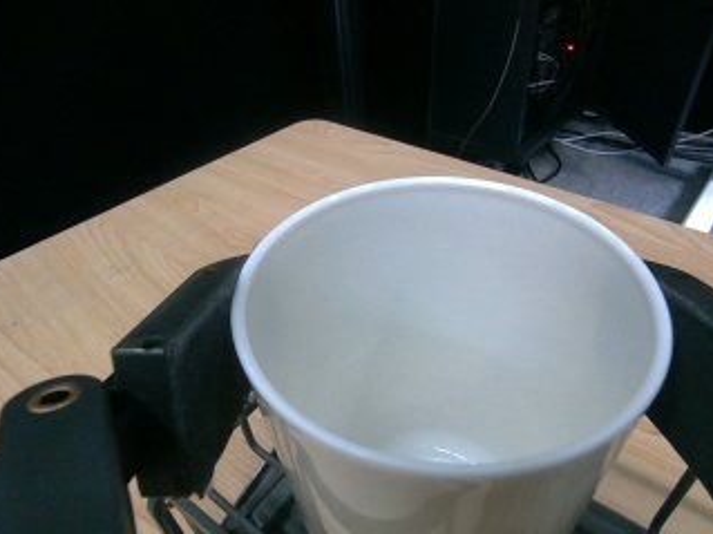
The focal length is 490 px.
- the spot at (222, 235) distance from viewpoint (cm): 37.0
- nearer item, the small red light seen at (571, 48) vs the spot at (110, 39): spot at (110, 39)
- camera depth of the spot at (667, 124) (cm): 136.9
